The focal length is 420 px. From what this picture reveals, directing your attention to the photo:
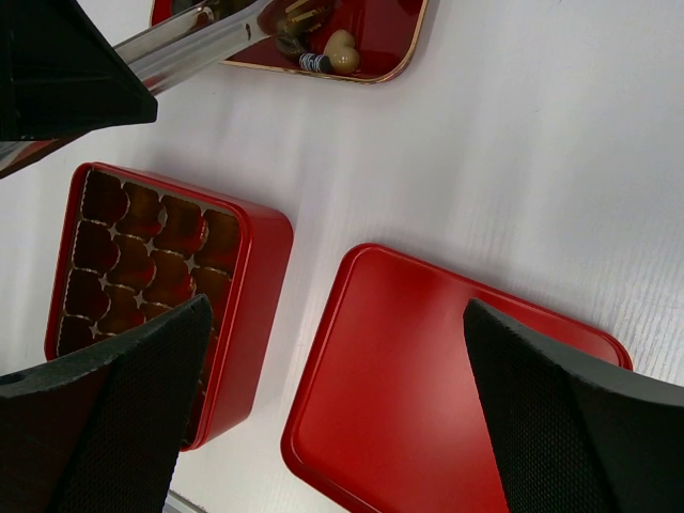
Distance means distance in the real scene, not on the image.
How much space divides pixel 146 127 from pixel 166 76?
0.545 feet

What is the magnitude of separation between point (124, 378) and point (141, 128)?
35.8 cm

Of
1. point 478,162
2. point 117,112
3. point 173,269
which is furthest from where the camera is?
point 173,269

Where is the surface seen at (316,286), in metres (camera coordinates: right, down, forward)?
(-0.020, 0.023, 0.316)

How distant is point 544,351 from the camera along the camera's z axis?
95 millimetres

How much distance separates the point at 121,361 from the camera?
9.0cm

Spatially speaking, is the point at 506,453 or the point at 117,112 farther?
the point at 117,112

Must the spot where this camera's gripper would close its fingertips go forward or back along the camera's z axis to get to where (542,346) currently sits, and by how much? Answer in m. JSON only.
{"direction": "back", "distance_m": 0.051}

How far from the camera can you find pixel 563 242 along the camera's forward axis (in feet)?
0.813

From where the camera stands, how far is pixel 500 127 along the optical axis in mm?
260

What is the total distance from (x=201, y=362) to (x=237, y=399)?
19.6 centimetres

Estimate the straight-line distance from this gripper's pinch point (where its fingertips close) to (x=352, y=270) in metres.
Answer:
0.152

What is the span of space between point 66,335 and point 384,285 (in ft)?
0.930

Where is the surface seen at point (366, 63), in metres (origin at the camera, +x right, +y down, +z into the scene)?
(0.016, -0.135, 0.293)

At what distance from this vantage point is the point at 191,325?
13.1 cm

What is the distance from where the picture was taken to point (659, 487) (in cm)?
6.2

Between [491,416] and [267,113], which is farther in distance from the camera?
[267,113]

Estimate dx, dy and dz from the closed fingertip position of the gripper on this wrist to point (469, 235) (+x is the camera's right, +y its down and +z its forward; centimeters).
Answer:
(8.4, -3.1, 12.1)

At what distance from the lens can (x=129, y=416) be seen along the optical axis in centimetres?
9.3

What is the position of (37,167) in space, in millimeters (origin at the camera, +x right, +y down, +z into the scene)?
(-334, -97, 452)

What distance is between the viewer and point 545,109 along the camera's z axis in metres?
0.250

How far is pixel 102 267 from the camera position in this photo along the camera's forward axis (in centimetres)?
34.5

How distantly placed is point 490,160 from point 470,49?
73mm

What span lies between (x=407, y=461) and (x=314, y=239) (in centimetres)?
17.0

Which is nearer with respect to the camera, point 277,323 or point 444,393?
point 444,393

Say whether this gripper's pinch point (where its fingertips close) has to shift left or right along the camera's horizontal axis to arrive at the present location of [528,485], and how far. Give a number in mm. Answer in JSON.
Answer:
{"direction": "right", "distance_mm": 47}

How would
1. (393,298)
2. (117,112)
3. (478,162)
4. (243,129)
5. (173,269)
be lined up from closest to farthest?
(117,112) → (478,162) → (393,298) → (173,269) → (243,129)
